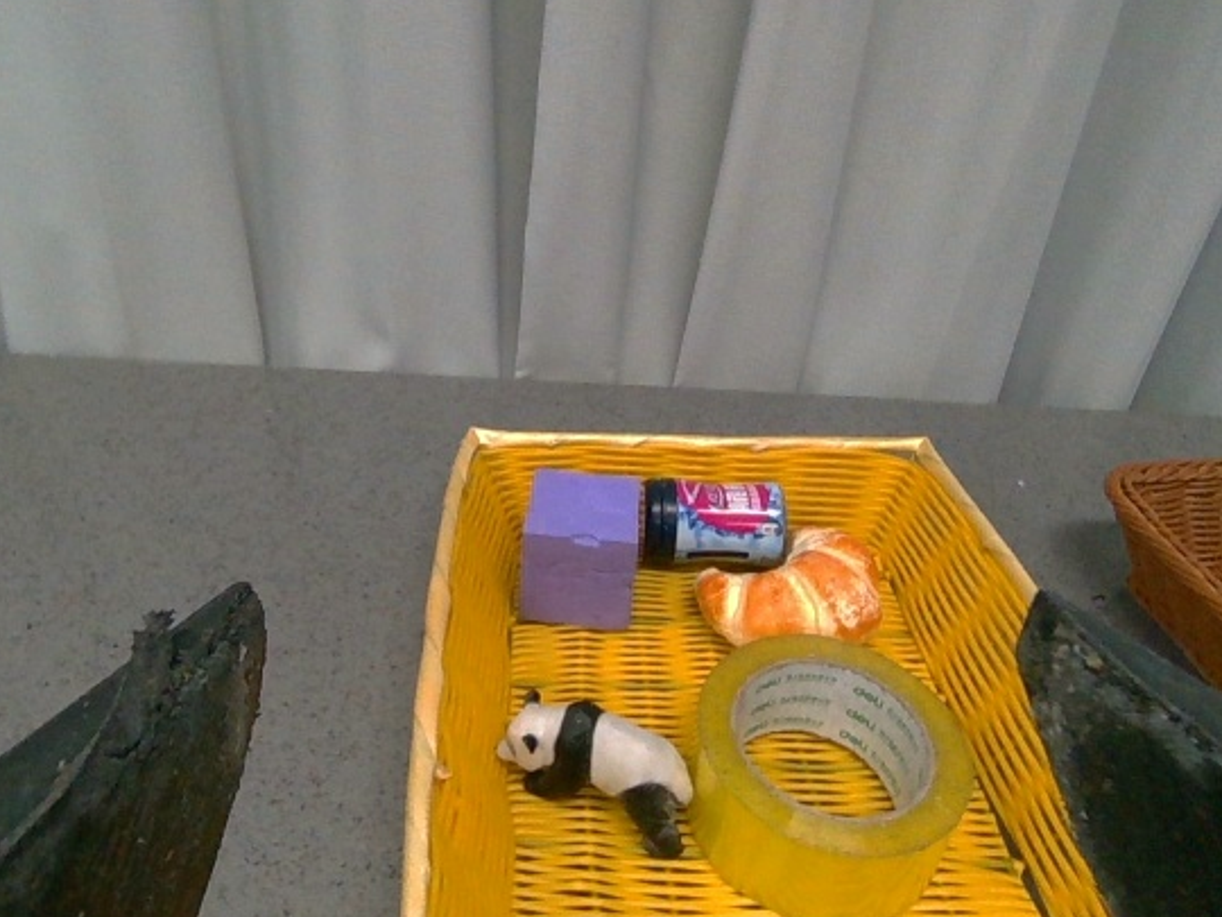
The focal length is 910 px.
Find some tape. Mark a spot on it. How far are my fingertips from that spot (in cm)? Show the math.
Where the fingertips would meet: at (642, 617), depth: about 10.2 cm
Tape: at (831, 870), depth: about 32.9 cm
Forward = object depth - fingertip depth = 32.9 - 10.2 = 22.7 cm
Right of the fingertips: about 9.3 cm
Down from the fingertips: about 13.4 cm
Distance = sqrt(forward^2 + right^2 + down^2) = sqrt(22.7^2 + 9.3^2 + 13.4^2) = 28.0 cm
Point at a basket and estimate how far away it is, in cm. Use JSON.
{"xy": [514, 879], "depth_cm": 35.6}
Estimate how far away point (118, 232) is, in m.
0.64
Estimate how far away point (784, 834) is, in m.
0.33
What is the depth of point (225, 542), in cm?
52.7
